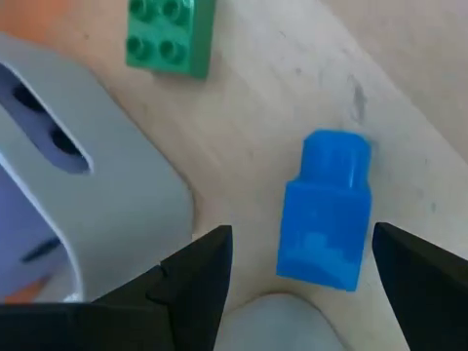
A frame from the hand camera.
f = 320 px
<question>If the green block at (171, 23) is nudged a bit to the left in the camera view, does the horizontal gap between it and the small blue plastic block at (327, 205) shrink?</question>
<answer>No.</answer>
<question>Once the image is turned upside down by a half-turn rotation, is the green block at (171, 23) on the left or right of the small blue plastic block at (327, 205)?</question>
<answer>Right.</answer>
